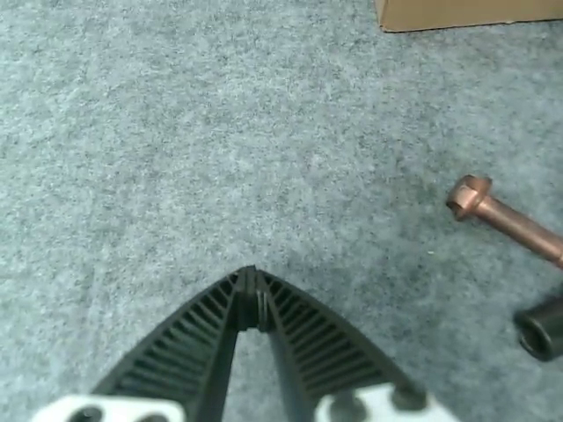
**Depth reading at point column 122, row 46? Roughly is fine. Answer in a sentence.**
Along the camera's viewing axis, point column 122, row 46 is 214 mm out.

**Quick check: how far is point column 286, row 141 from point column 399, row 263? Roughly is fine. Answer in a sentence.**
From point column 286, row 141 to point column 399, row 263 it is 75 mm.

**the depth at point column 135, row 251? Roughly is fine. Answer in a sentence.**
Seen from the camera, point column 135, row 251 lies at a depth of 170 mm.

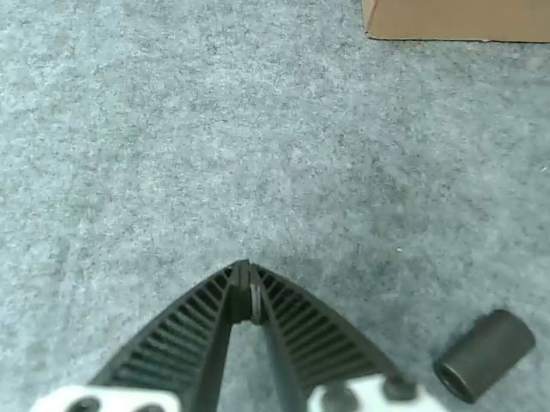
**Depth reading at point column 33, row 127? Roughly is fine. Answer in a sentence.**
Along the camera's viewing axis, point column 33, row 127 is 185 mm out.

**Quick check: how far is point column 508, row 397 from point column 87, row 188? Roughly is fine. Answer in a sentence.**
From point column 508, row 397 to point column 87, row 188 it is 193 mm.

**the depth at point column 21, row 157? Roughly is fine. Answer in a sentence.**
Seen from the camera, point column 21, row 157 lies at a depth of 179 mm.

